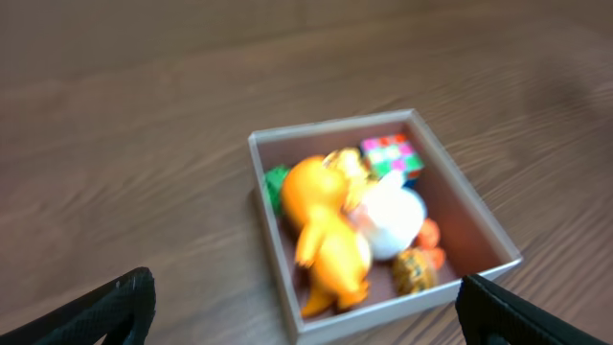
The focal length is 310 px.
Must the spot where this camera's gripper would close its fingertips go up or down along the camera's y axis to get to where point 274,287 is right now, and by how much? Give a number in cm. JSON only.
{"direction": "down", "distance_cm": 8.2}

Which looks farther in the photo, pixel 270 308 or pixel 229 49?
pixel 229 49

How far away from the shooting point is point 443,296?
26.6 centimetres

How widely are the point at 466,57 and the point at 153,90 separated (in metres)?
0.585

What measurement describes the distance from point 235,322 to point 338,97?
363 mm

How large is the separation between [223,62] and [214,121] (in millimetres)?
148

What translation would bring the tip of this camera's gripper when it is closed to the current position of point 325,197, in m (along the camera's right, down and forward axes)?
(0.017, -0.011, 0.190)

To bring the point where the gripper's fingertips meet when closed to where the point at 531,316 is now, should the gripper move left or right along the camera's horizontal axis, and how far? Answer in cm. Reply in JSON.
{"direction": "right", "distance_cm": 5.0}

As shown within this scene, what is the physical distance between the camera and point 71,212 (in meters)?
0.348

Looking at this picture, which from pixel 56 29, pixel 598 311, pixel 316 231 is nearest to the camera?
pixel 316 231

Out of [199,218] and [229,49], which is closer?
[199,218]

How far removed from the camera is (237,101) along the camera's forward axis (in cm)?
48.4

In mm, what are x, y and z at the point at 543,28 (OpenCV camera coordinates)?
(553, -340, 721)

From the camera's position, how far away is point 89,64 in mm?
510

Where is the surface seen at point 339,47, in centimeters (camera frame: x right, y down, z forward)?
(6.2, -24.4, 60.3)

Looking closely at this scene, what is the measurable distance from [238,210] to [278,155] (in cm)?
8.1

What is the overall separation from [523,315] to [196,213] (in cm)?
34.2

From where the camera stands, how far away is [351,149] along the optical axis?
378 millimetres

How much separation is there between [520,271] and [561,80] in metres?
0.455

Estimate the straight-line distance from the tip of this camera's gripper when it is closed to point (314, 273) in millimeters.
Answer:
185

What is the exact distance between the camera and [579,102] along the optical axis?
1.813 ft

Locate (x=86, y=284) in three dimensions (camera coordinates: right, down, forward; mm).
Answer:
(-217, 109, 303)

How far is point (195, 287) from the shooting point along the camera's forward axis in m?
0.309

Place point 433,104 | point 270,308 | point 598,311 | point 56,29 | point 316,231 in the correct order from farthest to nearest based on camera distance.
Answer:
point 56,29 → point 433,104 → point 598,311 → point 270,308 → point 316,231

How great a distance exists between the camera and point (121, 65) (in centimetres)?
51.6

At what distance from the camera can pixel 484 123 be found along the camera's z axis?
19.63 inches

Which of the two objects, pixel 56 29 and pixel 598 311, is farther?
pixel 56 29
